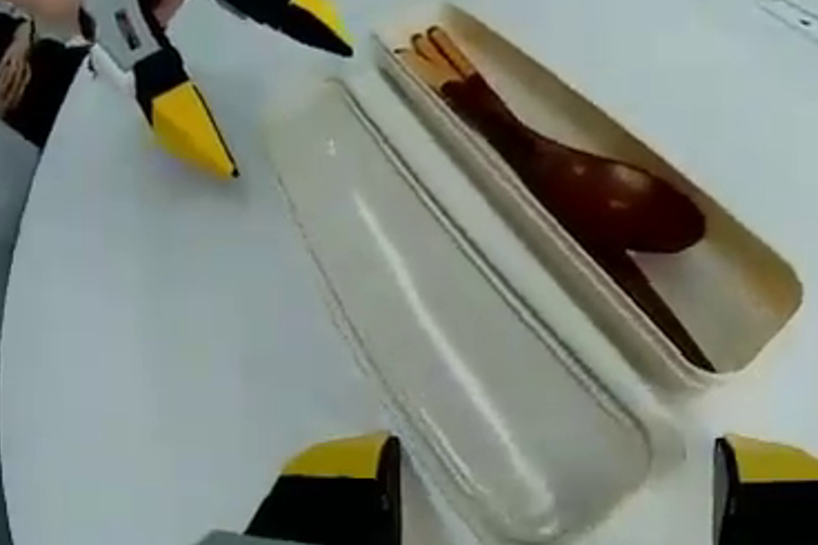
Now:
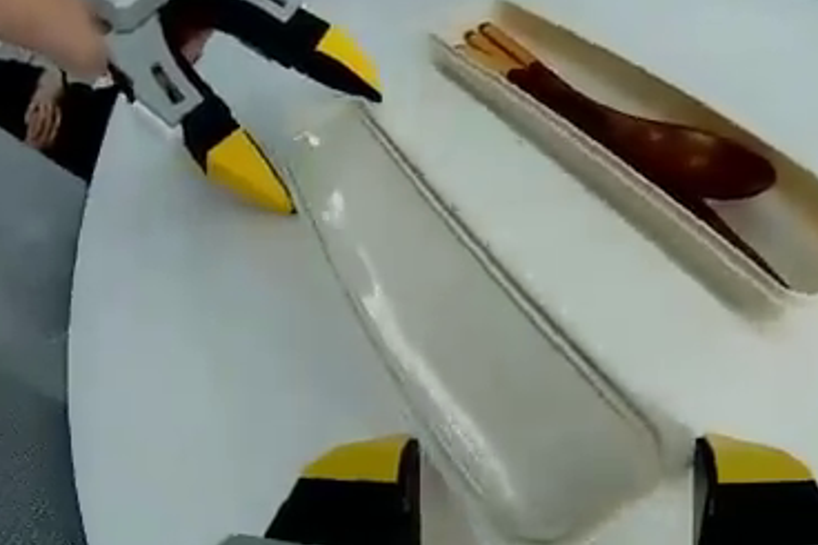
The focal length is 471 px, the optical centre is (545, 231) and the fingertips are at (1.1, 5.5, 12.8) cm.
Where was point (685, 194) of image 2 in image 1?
[598, 243]
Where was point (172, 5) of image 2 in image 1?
out of view
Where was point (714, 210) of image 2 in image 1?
[634, 261]
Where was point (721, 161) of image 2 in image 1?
[646, 205]
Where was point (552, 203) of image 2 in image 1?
[484, 222]
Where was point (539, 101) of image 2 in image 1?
[464, 121]
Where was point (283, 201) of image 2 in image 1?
[225, 163]
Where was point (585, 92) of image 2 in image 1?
[518, 113]
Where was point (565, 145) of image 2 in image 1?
[484, 173]
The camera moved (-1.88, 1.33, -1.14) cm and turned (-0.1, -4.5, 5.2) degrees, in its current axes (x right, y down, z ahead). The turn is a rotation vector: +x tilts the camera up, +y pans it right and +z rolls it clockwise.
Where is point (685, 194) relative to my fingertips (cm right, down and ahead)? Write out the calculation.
Match in image 1: (598, 243)
Lens distortion: too large to triangulate
Depth by eye ≈ 16.1 cm
Right of the camera = (x − centre x) × depth / focal length = (685 − 545) × 16.1 / 471 = 4.8 cm
Down from the camera = (y − centre y) × depth / focal length = (194 − 231) × 16.1 / 471 = -1.3 cm
Offset = (right, down, depth) − fingertips = (4.8, -1.3, 16.1) − (1.1, 5.5, 12.8) = (3.7, -6.8, 3.3) cm
Would the fingertips close on that exact spot? no
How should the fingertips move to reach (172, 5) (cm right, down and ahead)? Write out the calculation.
Match in image 1: out of view, so can't triangulate
Depth by eye ≈ 16.2 cm
Right of the camera ≈ -19.1 cm
Down from the camera ≈ -11.5 cm
Offset = (right, down, depth) − fingertips = (-19.1, -11.5, 16.2) − (1.1, 5.5, 12.8) = (-20.2, -17.0, 3.4) cm
Would the fingertips close on that exact spot? no
